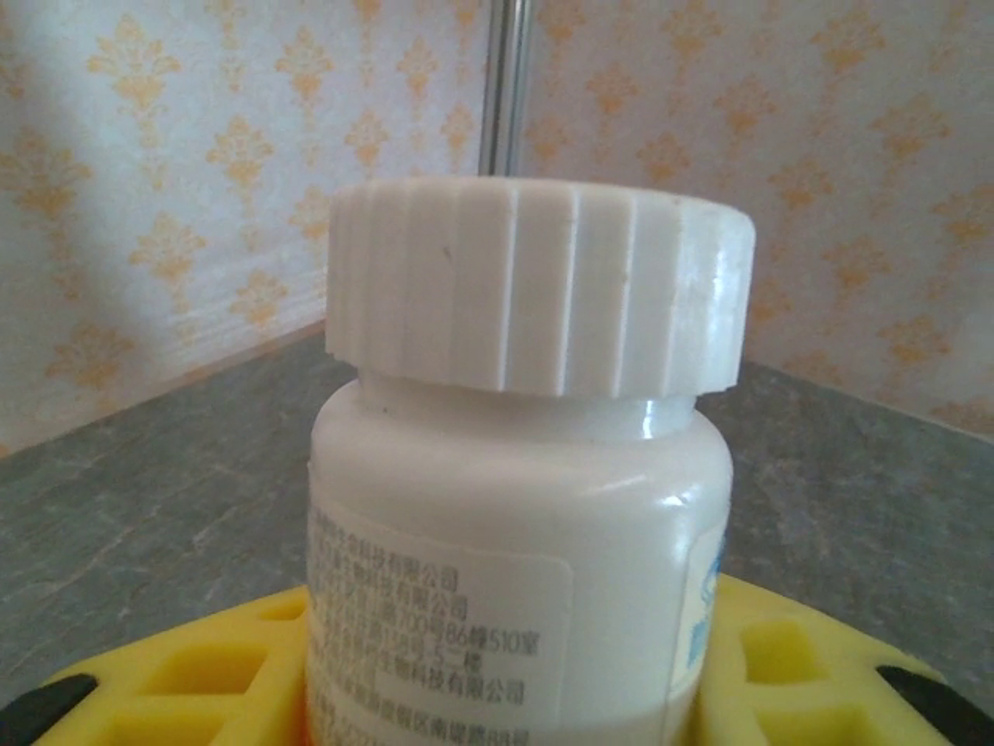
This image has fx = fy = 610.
In image coordinates where y increases downward, which object has the bigger y value: the white bottle @ (522, 477) or the ribbed white cap @ (547, 288)?
Answer:
the white bottle
After a quarter turn clockwise of the image, which of the ribbed white cap @ (547, 288) or the white bottle @ (522, 477) lies closer to the left edge?
Answer:
the white bottle
